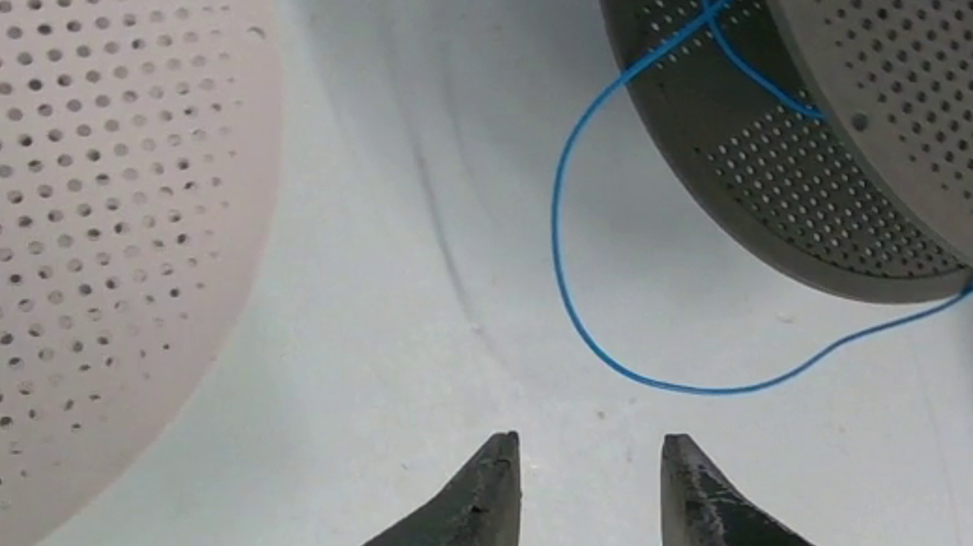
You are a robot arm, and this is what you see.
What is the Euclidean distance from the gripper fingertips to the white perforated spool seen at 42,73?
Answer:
Around 12.1cm
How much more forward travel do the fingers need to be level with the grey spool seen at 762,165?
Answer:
Around 10.2cm
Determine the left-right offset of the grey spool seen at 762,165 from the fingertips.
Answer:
4.7cm to the right
